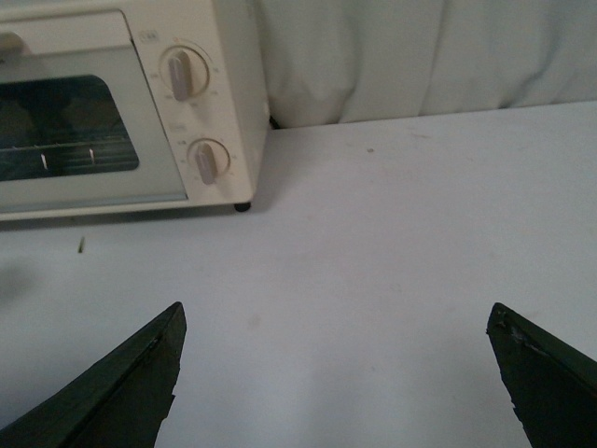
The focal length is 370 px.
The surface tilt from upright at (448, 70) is 5°.
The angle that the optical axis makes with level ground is 39°.
